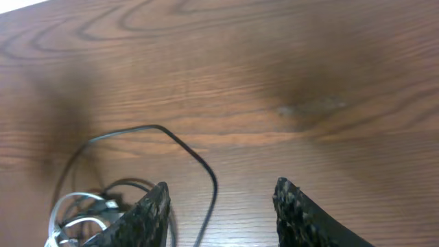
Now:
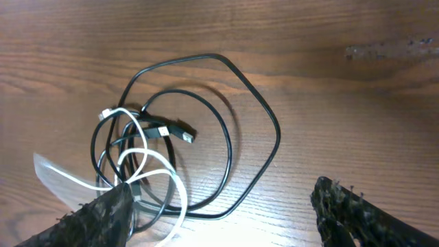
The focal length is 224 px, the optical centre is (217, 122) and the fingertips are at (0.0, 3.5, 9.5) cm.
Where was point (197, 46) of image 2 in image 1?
[161, 115]
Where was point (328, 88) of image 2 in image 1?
[269, 141]
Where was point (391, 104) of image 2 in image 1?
[317, 149]
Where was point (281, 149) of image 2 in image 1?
[237, 197]
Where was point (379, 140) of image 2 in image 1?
[314, 180]
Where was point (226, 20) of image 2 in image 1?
[182, 92]
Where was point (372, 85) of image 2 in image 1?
[301, 135]
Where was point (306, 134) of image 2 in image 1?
[256, 181]
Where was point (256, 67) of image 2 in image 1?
[210, 128]
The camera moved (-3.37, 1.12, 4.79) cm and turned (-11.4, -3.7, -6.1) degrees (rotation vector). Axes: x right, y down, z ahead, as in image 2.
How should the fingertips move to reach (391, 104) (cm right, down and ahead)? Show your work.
Same point in image 1: (317, 149)
Lens distortion: small
Without the rotation = (317, 149) rotated by (11.4, 3.7, 6.1) degrees = (333, 116)
Disparity in x = 333 - 391 = -58 px
Pixels from centre = 333 - 217 = 116 px
Depth = (focal length * move right - pixels from centre * move ahead) / disparity = (224 * (-3.37) - 116 * 4.79) / (-58) = (-754.88 - 555.64) / (-58) = -1310.52 / (-58) = 22.6 cm
Right of the camera: about 17.8 cm
Down from the camera: about -1.8 cm
Offset = (right, down, depth) - fingertips = (17.8, -1.8, 22.6) - (0.0, 3.5, 9.5) = (17.8, -5.3, 13.1) cm
Between the fingers? no
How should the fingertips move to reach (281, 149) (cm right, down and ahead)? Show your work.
Same point in image 1: (237, 197)
Lens distortion: small
Without the rotation = (237, 197) rotated by (11.4, 3.7, 6.1) degrees = (245, 153)
Disparity in x = 245 - 281 = -36 px
Pixels from centre = 245 - 217 = 28 px
Depth = (focal length * move right - pixels from centre * move ahead) / disparity = (224 * (-3.37) - 28 * 4.79) / (-36) = (-754.88 - 134.12) / (-36) = -889 / (-36) = 24.7 cm
Right of the camera = (x - centre x) * depth / focal length = (281 - 217) * 24.7 / 224 = 7.1 cm
Down from the camera = (y - centre y) * depth / focal length = (149 - 122) * 24.7 / 224 = 3.0 cm
Offset = (right, down, depth) - fingertips = (7.1, 3.0, 24.7) - (0.0, 3.5, 9.5) = (7.1, -0.5, 15.2) cm
Between the fingers? no
